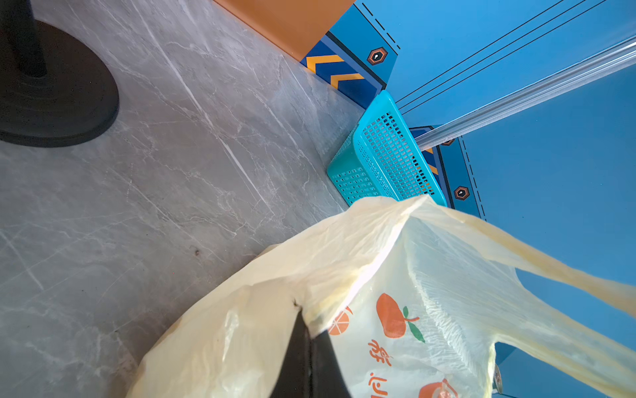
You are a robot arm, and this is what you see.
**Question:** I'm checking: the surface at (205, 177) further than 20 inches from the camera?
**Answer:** no

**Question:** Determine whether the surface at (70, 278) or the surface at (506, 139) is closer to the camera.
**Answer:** Looking at the surface at (70, 278) and the surface at (506, 139), the camera sits closer to the surface at (70, 278).

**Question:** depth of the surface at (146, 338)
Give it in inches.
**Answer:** The surface at (146, 338) lies at roughly 8.4 inches from the camera.

